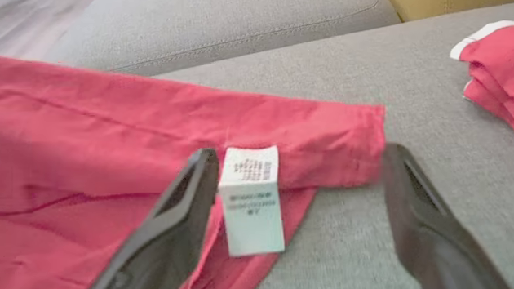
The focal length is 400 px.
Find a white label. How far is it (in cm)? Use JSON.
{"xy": [251, 197], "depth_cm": 17.3}
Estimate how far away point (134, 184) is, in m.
0.200
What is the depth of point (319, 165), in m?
0.197
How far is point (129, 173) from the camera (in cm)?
19.8
